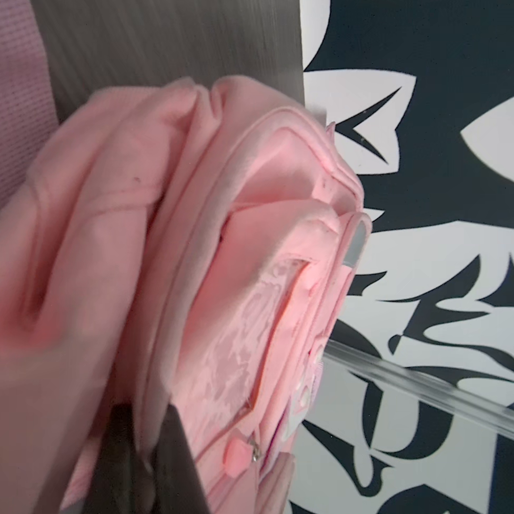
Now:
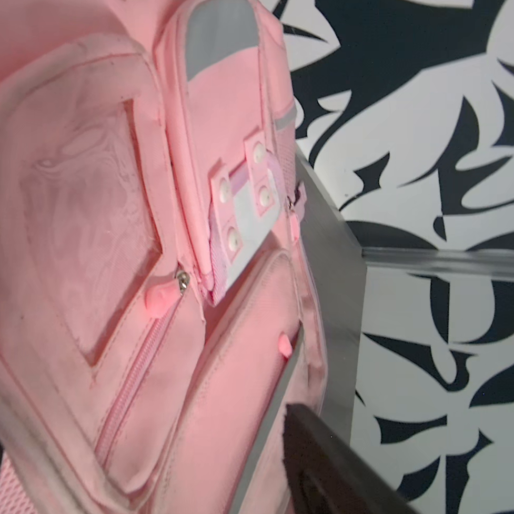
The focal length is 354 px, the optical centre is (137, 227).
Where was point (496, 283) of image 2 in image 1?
[422, 404]
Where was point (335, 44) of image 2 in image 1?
[393, 169]
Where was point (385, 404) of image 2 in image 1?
[303, 492]
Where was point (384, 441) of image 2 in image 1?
out of view
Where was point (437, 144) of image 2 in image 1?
[432, 281]
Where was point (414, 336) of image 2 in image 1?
[342, 433]
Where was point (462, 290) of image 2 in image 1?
[392, 402]
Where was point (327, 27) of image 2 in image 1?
[395, 152]
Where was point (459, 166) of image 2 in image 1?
[439, 304]
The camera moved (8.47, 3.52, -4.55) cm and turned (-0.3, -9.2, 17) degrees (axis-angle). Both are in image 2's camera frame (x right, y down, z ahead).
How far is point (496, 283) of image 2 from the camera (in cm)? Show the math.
In image 1: (422, 404)
Lens distortion: small, but non-square pixels can throw off triangulation
Depth ≈ 62.9 cm
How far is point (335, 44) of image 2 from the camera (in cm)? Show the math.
In image 1: (393, 169)
Lens distortion: small, but non-square pixels can throw off triangulation
Depth ≈ 35.9 cm
